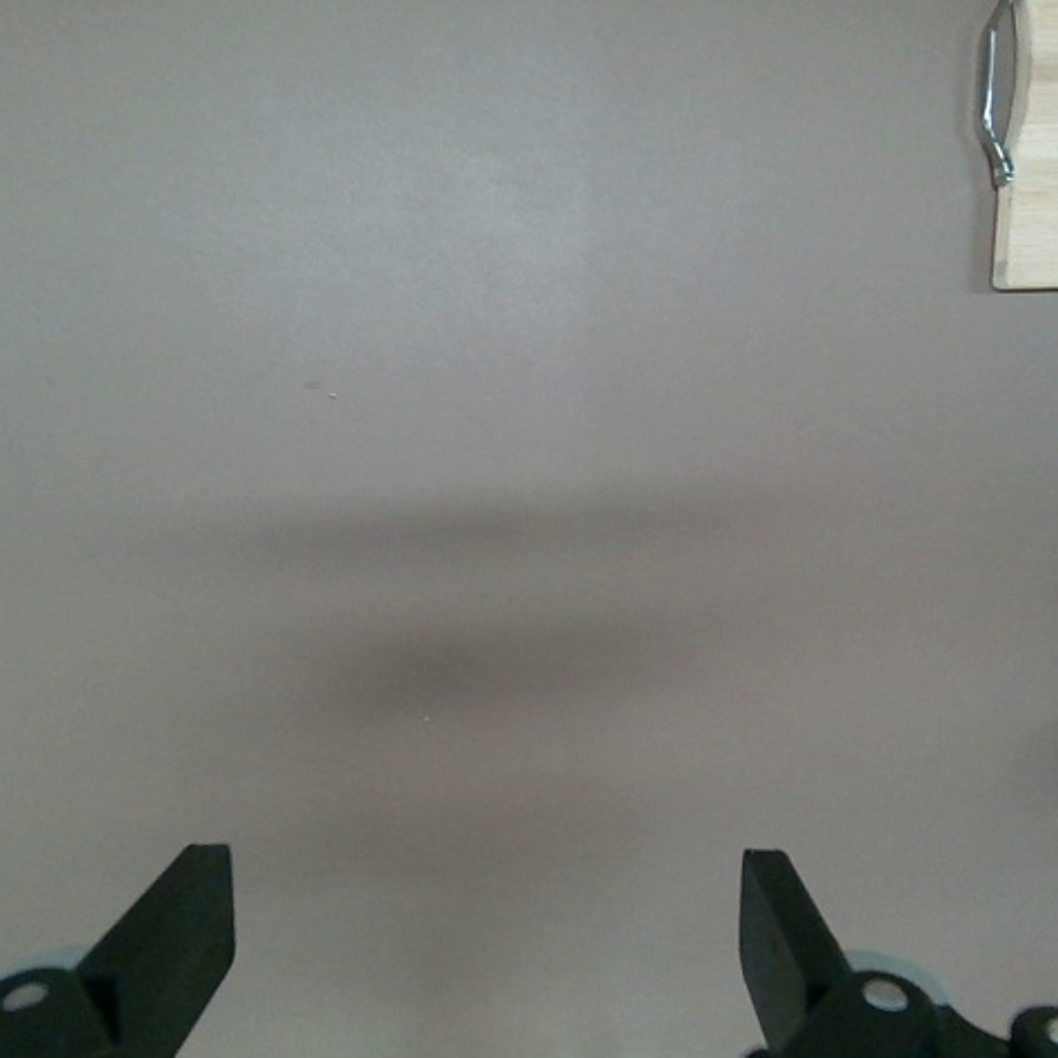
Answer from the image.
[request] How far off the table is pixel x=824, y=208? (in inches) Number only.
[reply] 0.0
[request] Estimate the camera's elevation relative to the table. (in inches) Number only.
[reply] 21.0
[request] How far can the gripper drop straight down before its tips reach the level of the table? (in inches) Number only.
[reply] 15.2
